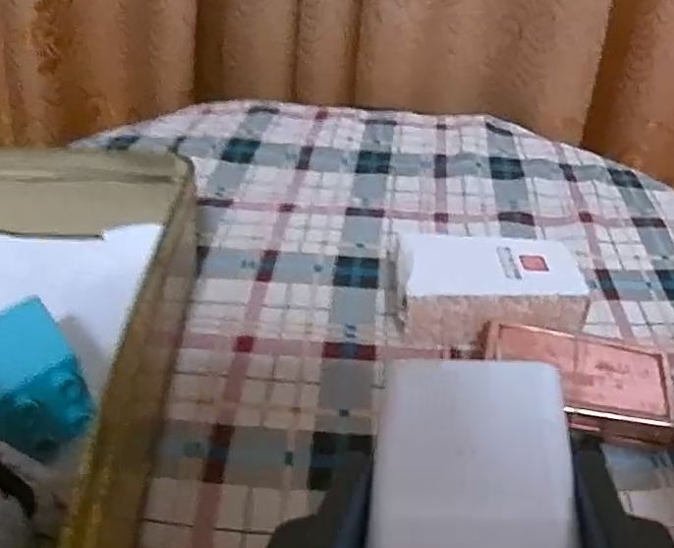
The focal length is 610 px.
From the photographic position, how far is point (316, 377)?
222mm

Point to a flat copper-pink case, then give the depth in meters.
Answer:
[585,380], 0.197 meters

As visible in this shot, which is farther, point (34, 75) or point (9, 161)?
point (34, 75)

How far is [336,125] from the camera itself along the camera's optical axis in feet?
1.265

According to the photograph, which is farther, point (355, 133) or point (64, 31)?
point (64, 31)

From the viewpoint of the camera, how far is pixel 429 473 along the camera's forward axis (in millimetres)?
104

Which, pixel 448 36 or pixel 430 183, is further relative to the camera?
pixel 448 36

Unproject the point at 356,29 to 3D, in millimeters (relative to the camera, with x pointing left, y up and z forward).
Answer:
(-8, 188, 438)

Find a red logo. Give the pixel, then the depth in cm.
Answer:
[535,265], 24.1 cm

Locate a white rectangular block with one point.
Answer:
(472, 476)

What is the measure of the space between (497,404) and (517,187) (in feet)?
0.818

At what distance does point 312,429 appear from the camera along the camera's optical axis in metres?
0.203

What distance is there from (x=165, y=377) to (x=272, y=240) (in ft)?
0.344

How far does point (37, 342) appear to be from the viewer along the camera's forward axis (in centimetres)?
17.4

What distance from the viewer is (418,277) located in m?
0.232

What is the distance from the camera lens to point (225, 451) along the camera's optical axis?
194mm

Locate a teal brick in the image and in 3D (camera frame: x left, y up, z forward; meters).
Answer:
(14,362), at (0.102, -0.025, 0.167)

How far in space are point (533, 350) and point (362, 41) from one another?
0.308m

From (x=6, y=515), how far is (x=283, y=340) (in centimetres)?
13.9

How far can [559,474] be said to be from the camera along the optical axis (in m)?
0.098

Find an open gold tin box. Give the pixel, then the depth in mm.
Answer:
(132, 354), 164 mm

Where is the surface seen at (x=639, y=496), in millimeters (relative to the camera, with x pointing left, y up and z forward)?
(-100, -75, 174)
